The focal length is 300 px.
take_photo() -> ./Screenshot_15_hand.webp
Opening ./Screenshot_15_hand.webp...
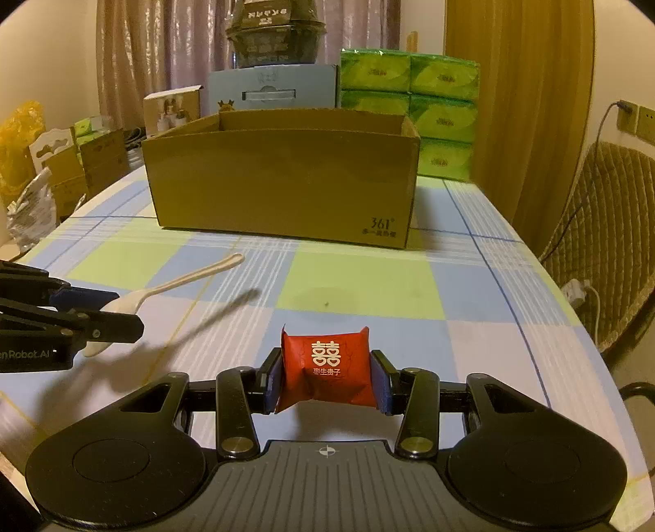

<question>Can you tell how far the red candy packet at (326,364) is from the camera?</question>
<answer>107 mm.</answer>
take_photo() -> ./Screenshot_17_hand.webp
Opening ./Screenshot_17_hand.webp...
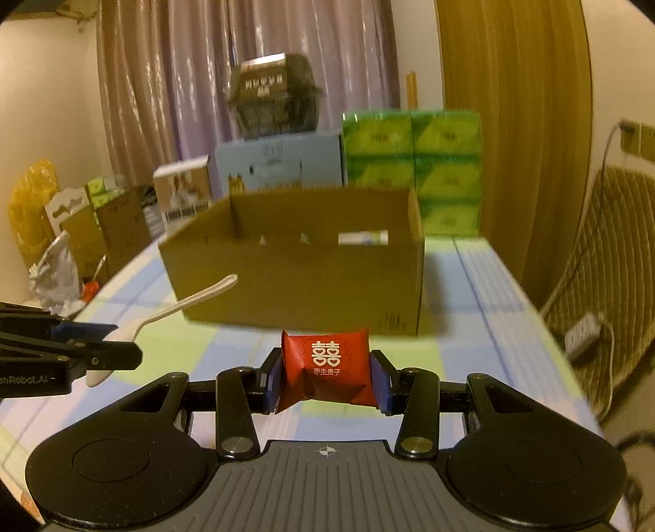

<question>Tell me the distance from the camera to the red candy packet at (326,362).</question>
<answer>107 mm.</answer>
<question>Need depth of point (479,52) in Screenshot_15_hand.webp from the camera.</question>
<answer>540 mm.</answer>
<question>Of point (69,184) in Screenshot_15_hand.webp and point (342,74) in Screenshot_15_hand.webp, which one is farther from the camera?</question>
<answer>Point (69,184) in Screenshot_15_hand.webp.</answer>
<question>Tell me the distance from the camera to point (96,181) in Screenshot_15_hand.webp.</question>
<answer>991 mm.</answer>
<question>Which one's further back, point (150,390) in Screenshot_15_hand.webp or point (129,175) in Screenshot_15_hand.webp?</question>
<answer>Point (129,175) in Screenshot_15_hand.webp.</answer>
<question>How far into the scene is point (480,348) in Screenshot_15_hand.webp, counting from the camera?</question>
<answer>212 mm.</answer>
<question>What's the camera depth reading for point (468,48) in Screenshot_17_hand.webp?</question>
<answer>533 mm.</answer>
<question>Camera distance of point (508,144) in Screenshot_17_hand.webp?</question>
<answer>651 mm.</answer>
